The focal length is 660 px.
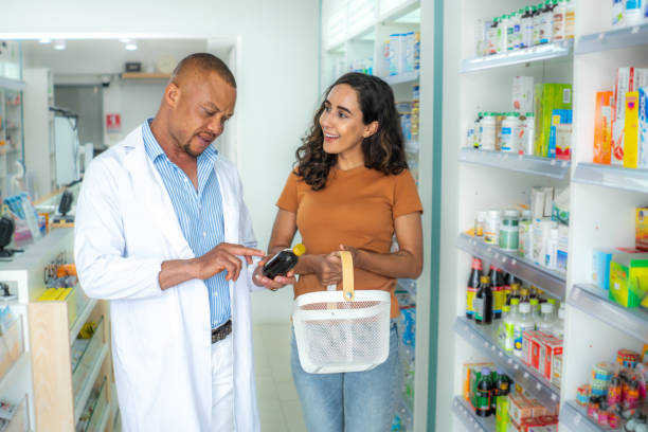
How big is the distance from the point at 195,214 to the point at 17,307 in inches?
45.3

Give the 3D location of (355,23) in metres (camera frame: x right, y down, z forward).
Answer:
(0.22, -1.38, 4.74)

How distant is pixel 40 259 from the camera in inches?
116

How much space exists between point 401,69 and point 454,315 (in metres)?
1.47

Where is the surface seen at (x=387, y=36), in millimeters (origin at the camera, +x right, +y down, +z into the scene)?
(385, -1098, 4043)

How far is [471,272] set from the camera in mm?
2887

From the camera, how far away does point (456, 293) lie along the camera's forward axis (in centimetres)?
293

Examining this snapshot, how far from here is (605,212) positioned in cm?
202

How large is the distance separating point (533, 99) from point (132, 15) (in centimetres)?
443

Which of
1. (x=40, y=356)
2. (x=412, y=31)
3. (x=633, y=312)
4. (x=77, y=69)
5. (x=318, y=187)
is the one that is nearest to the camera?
(x=633, y=312)

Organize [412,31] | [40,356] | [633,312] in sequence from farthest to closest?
[412,31]
[40,356]
[633,312]

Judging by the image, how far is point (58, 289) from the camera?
3.03 m

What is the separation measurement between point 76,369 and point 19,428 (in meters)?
0.65

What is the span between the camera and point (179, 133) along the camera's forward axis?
2033mm

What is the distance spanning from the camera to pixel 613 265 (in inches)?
75.5

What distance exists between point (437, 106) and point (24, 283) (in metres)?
1.96

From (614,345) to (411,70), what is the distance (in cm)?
197

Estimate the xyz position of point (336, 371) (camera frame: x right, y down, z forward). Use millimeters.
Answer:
(39, 494, 2104)

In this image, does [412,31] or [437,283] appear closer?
[437,283]

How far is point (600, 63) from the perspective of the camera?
1968 millimetres

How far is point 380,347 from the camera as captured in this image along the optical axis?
208 cm

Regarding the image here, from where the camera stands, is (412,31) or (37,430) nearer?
(37,430)

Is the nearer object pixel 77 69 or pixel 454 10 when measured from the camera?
pixel 454 10
